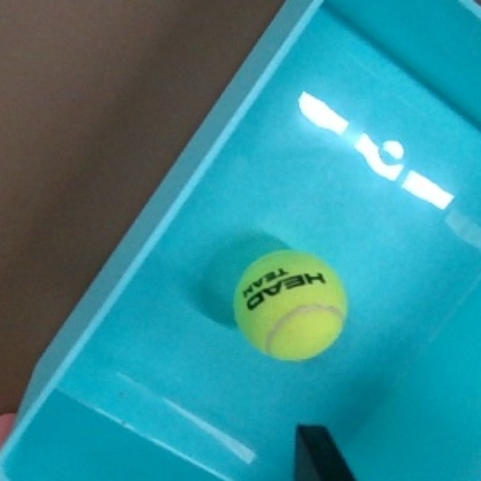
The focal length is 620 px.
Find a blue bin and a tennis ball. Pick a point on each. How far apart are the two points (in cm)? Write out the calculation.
Blue bin: pixel (171, 201), depth ≈ 29.6 cm
Tennis ball: pixel (290, 303), depth ≈ 34.5 cm
Gap in the image plane ≈ 8.7 cm
Depth gap = 34.5 - 29.6 = 4.9 cm
Total distance = √(gap in the image plane² + depth gap²) = √(8.7² + 4.9²) = 10.0 cm
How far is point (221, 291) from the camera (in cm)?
40.7
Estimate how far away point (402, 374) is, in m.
0.434
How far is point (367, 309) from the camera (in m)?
0.421
